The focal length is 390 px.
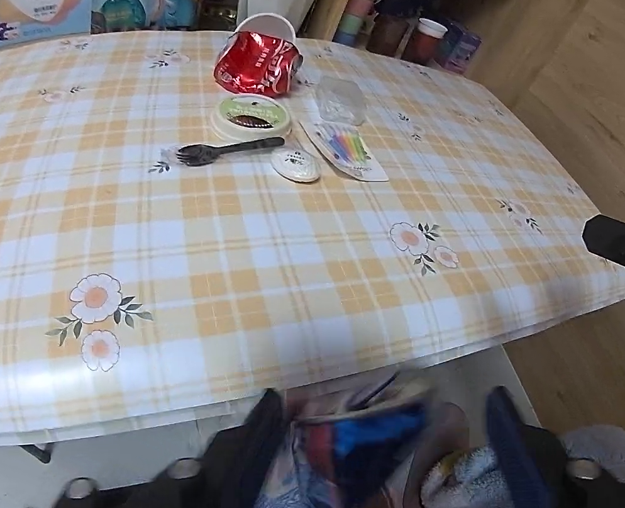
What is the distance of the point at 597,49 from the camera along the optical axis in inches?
23.92

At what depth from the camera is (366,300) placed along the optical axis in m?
0.290

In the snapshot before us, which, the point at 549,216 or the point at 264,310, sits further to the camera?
the point at 549,216

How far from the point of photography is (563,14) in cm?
63.3

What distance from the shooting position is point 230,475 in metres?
0.073

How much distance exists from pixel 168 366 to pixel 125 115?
0.930 ft

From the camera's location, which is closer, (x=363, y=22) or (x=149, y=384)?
(x=149, y=384)

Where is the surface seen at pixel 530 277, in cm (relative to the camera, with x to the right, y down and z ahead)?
(23.1, 2.2, 36.7)

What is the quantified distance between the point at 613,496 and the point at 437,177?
0.424 m

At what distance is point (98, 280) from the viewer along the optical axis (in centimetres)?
24.2

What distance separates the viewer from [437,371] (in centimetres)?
83.2

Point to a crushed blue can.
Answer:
(348, 459)

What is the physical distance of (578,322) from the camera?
28.01 inches

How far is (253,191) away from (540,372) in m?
0.851

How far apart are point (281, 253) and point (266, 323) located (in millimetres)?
64

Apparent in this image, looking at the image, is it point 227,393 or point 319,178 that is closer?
point 227,393

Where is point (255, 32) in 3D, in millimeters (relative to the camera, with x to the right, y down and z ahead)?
(-86, -292, 450)

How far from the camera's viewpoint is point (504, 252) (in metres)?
0.381
